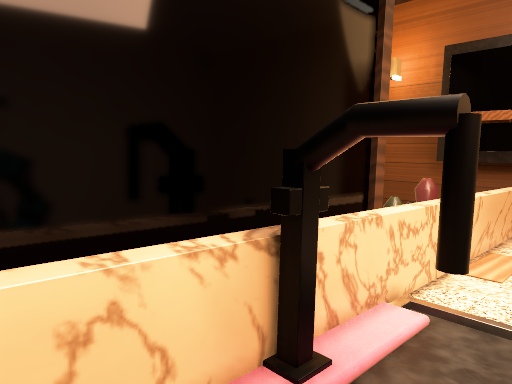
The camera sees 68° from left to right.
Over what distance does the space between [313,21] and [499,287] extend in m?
0.926

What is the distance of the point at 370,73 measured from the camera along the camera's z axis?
1.041 metres

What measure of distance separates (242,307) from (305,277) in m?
0.108

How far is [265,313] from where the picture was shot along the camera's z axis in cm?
61.1

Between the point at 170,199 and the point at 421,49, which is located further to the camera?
the point at 421,49

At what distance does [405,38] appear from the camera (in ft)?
10.324

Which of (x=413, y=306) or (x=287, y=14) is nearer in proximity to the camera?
(x=287, y=14)

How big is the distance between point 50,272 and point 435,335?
2.422 ft

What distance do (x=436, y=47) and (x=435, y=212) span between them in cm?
240.9

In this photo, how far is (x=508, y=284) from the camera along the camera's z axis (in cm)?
114.1

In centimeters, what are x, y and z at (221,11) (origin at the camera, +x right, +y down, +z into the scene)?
(-6.1, -32.0, 66.9)

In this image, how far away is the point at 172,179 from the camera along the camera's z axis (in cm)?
62.9

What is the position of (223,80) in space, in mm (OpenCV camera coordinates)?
(-59, -203, 686)

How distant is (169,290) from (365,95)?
2.594ft

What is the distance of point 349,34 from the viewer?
95.3cm

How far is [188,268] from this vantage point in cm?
49.7

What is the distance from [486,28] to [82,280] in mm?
3232

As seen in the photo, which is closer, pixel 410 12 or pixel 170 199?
pixel 170 199

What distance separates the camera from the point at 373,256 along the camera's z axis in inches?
33.53

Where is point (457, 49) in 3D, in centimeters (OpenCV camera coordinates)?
(145.3, -102.8, 272.3)

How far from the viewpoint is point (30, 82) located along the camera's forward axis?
47.3 cm

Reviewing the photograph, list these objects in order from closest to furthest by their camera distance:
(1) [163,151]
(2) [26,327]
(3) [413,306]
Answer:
(2) [26,327] → (1) [163,151] → (3) [413,306]

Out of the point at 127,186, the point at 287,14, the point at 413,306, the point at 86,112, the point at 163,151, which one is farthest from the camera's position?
the point at 413,306
